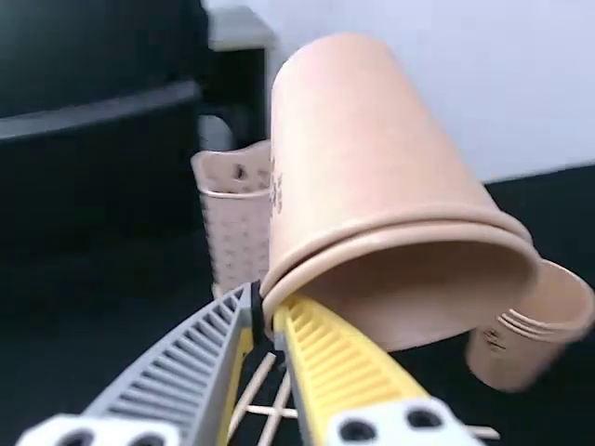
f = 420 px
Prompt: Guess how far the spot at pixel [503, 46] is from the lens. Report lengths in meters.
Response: It's about 0.883 meters away.

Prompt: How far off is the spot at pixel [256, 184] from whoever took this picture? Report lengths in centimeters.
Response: That's 42.7 centimeters.

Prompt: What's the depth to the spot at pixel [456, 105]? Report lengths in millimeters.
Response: Roughly 1020 millimeters.

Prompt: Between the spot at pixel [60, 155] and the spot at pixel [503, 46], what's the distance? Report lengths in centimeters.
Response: They're about 86.2 centimeters apart.

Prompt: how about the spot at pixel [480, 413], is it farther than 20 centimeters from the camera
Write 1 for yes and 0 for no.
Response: 1

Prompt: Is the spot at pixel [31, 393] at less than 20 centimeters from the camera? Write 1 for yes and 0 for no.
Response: 0

